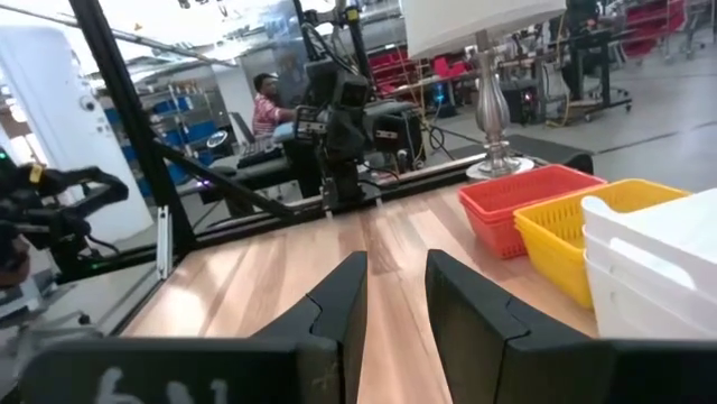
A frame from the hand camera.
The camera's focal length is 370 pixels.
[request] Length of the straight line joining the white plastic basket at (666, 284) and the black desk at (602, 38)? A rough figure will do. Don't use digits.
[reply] four hundred eighty-eight centimetres
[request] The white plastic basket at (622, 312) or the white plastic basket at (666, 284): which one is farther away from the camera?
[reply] the white plastic basket at (622, 312)
